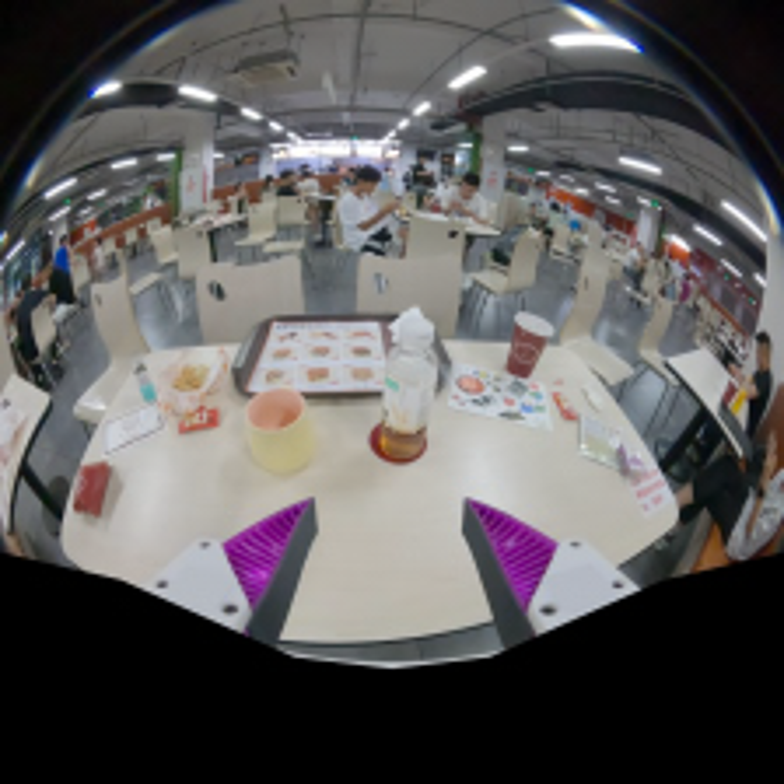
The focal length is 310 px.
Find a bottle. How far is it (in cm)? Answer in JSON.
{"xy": [411, 369], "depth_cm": 35.0}
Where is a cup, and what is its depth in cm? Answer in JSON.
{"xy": [271, 439], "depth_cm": 36.5}
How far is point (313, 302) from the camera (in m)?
2.72
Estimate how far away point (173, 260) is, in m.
2.54
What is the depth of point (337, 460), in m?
0.44
